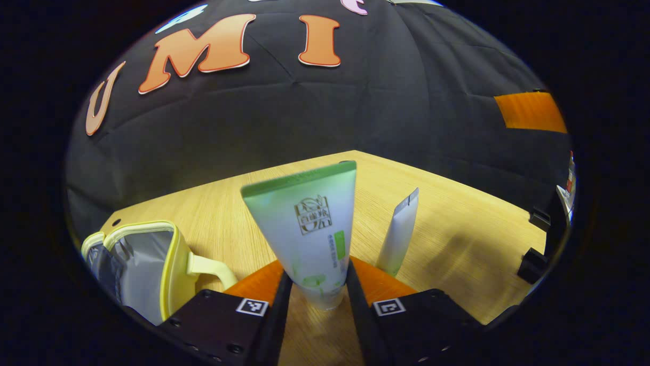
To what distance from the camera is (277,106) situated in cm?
49.5

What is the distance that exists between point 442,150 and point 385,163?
36.2 centimetres

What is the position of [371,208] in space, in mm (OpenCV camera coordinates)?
(84, 52, 298)

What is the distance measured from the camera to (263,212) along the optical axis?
70mm

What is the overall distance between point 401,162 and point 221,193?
78.6 cm

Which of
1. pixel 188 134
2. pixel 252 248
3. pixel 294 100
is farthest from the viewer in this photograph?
pixel 294 100

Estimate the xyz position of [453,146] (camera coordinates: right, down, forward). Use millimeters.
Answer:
(567, -185, 577)

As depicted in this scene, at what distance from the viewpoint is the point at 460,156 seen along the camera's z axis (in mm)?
568

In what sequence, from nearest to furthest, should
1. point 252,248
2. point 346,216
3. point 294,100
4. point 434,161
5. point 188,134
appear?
point 346,216 → point 252,248 → point 188,134 → point 294,100 → point 434,161

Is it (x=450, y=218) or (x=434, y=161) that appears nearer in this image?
(x=450, y=218)

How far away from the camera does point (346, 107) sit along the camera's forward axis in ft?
2.02

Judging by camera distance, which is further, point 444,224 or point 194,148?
point 194,148

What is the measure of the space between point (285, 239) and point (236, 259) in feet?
0.62

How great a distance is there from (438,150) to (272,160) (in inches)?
27.94

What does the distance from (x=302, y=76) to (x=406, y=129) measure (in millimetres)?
521

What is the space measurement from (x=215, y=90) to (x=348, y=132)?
538mm

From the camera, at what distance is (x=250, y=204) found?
0.07 m

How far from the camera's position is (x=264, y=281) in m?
0.10

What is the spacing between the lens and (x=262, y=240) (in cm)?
24.7

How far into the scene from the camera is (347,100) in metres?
0.60

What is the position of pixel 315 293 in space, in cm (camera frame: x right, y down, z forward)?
(-0.6, 9.7, 10.7)

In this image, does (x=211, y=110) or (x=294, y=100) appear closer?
(x=211, y=110)

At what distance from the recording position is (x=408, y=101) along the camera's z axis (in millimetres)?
625
